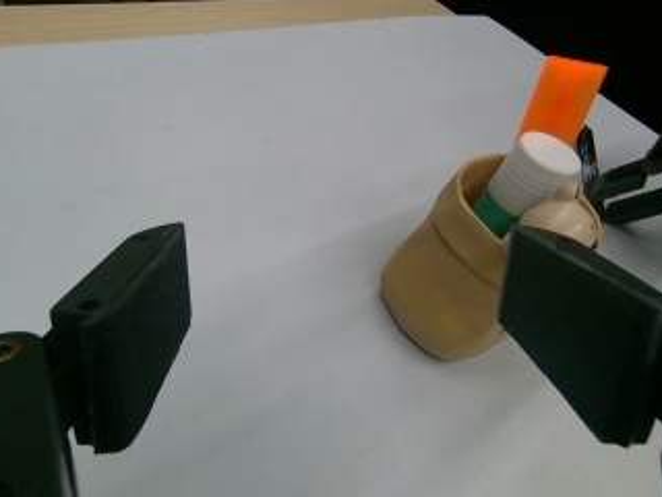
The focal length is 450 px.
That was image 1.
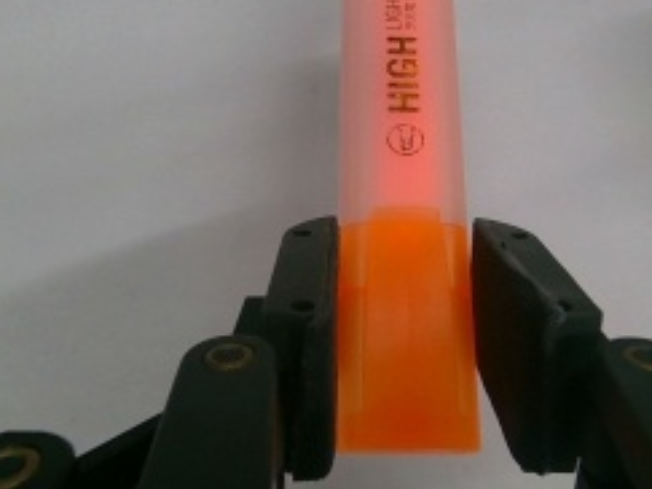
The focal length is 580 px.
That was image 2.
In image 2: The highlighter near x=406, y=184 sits ten centimetres from the camera.
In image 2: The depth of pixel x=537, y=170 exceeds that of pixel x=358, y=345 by eight centimetres.
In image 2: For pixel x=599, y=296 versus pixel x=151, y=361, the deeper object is pixel x=599, y=296.
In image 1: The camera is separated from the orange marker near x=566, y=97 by twenty centimetres.
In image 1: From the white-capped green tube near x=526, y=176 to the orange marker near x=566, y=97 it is five centimetres.
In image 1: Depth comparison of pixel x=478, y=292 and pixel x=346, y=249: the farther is pixel x=346, y=249.
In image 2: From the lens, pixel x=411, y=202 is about ten centimetres away.
